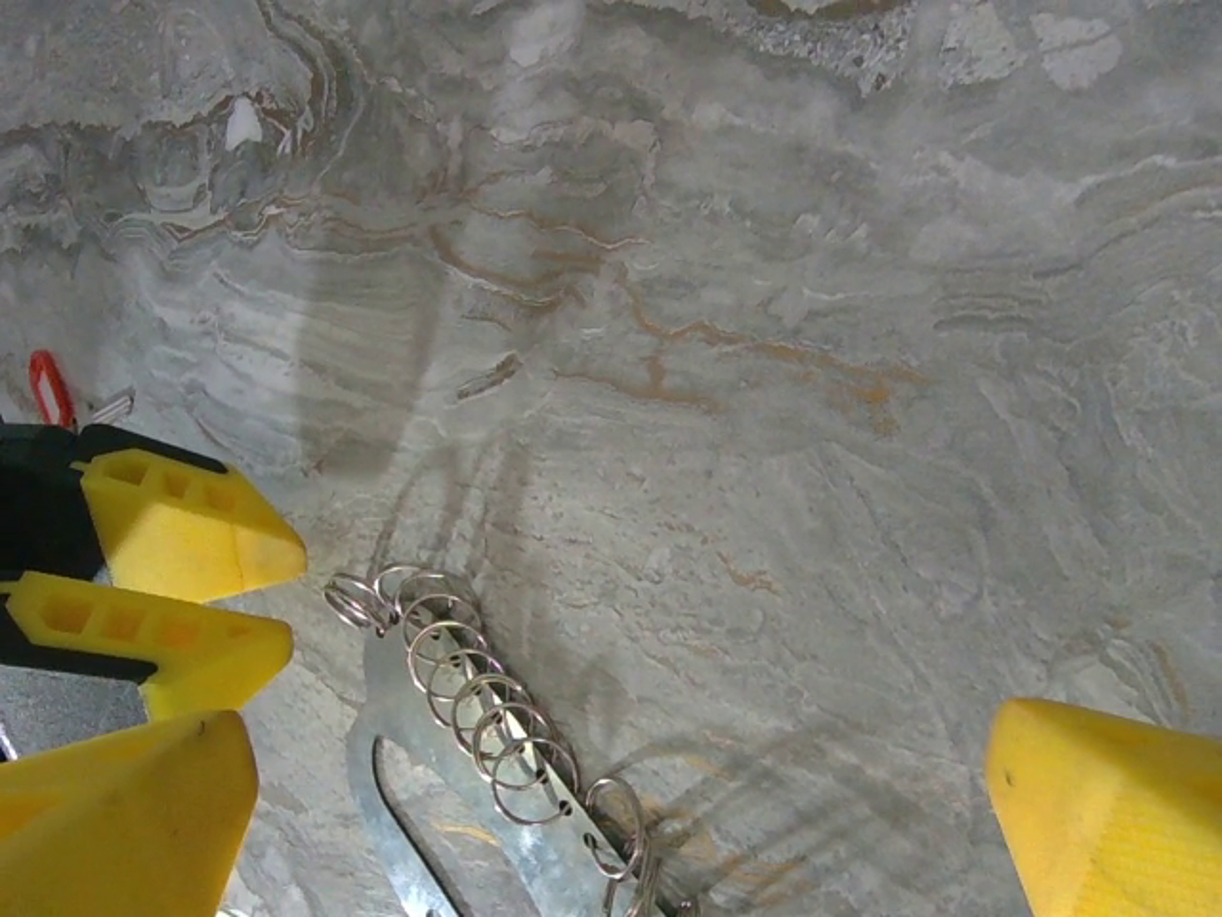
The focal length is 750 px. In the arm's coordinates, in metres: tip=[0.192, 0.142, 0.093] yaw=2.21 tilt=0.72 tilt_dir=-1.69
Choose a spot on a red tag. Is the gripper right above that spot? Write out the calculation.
Red tag: at (48, 386)
Where the gripper would land: (818, 628)
Offset right in the picture ≈ -0.350 m
Offset up in the picture ≈ 0.082 m
Picture right, in the arm's axes = (cos(yaw), sin(yaw)) = (cos(2.21), sin(2.21)) = (-0.597, 0.803)
Picture up, in the arm's axes = (-sin(yaw), cos(yaw)) = (-0.803, -0.597)
Move = offset right × picture right + offset up × picture up = -0.350 × (-0.597, 0.803) + 0.082 × (-0.803, -0.597) = (0.143, -0.330) m
Goal = tip + move = (0.192, 0.142) + (0.143, -0.330) = (0.335, -0.188) m
Length of the move = √(0.143² + (-0.330)²) = 0.360 m
Lined up (within 0.02 m)? 0.360 ≥ 0.02, so no
